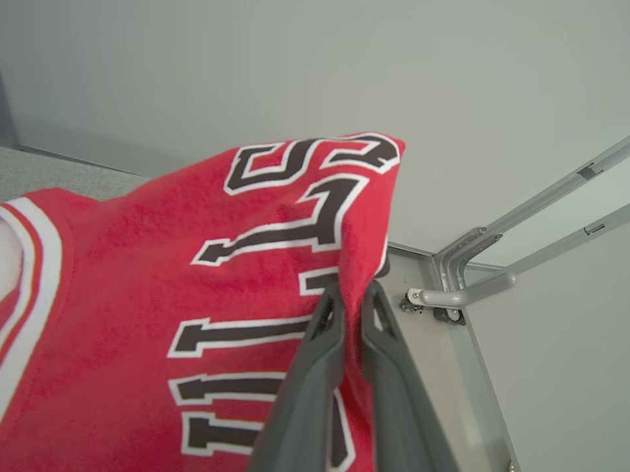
Operator: Which one is more in the foreground, the spot at pixel (22, 59) or the spot at pixel (434, 188)?
Robot: spot at pixel (22, 59)
Operator: How far apart are the spot at pixel (65, 151) and the spot at pixel (434, 188) in real space, point to point? (in centimetres)
Robot: 63.6
Operator: how far apart the spot at pixel (22, 59) and the spot at pixel (503, 37)
(in centimetres)
Robot: 61.1
